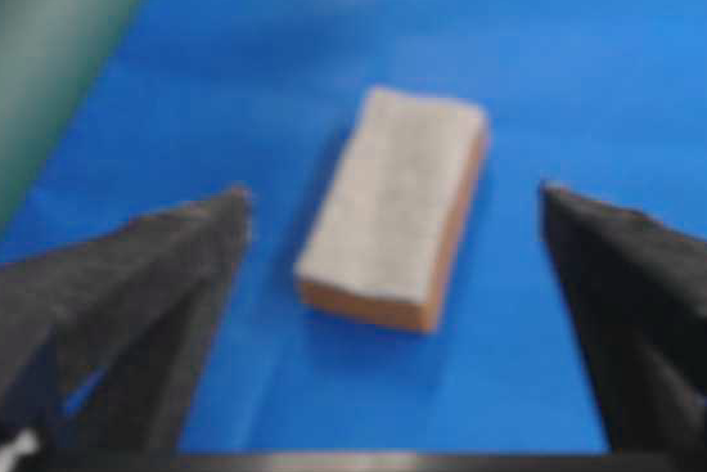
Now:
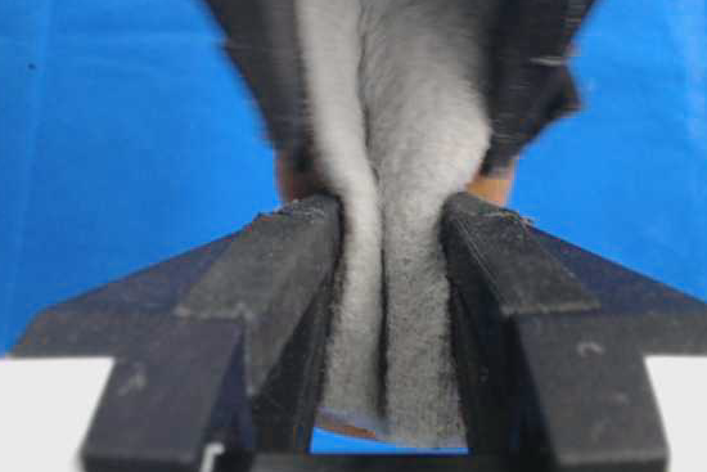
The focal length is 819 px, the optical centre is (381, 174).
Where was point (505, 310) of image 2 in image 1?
on the gripper
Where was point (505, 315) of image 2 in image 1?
on the gripper
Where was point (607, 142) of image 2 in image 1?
out of view
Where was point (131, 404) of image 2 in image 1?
on the gripper
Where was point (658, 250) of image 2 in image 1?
out of view
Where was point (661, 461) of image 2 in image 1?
on the gripper
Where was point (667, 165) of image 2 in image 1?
out of view
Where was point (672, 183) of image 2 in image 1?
out of view
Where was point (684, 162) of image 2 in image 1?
out of view
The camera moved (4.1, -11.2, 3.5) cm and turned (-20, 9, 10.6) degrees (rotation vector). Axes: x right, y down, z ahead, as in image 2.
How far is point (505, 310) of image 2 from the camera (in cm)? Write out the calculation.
In image 1: it moves with the camera, so can't triangulate
Estimated depth ≈ 8.4 cm
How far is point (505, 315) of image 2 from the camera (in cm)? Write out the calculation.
In image 1: it moves with the camera, so can't triangulate
Estimated depth ≈ 8.3 cm
